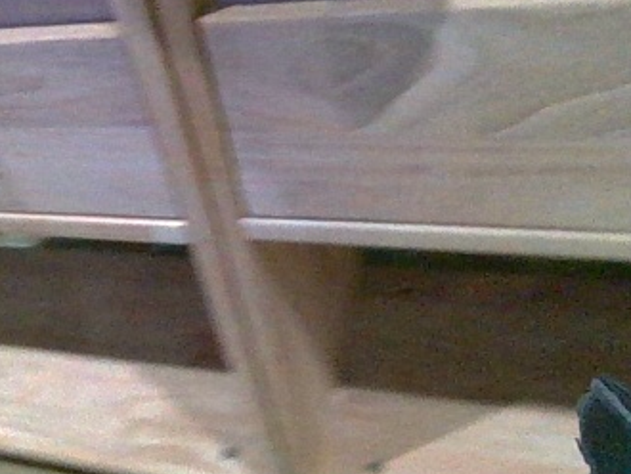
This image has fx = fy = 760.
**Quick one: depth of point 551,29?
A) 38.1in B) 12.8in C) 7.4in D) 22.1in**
B) 12.8in

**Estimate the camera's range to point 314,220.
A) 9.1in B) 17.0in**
B) 17.0in

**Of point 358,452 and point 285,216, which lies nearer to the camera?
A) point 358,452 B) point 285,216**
B) point 285,216

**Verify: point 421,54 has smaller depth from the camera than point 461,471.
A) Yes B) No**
A) Yes

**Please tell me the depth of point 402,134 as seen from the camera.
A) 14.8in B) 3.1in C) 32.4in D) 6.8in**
A) 14.8in

